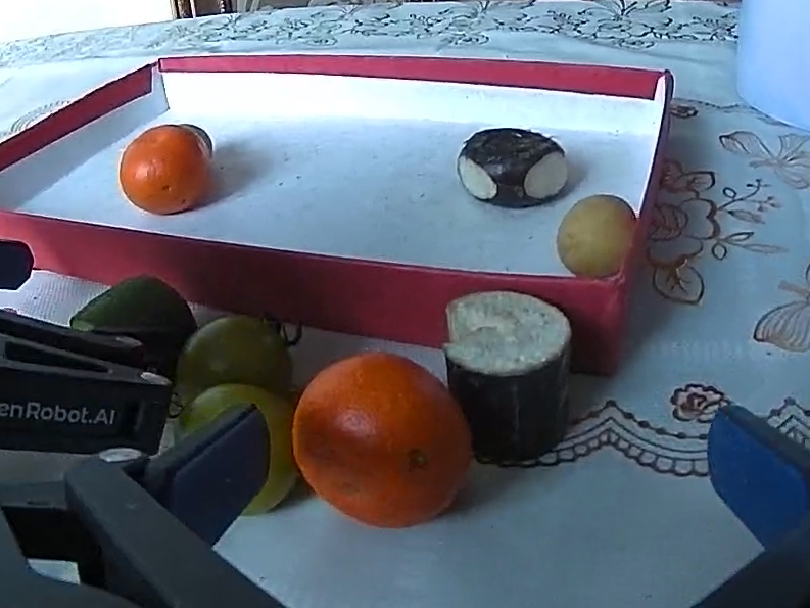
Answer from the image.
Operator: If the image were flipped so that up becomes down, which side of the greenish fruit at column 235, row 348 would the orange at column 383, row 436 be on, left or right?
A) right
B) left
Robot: A
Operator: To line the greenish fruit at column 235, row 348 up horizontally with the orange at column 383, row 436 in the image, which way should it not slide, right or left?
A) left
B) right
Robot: A
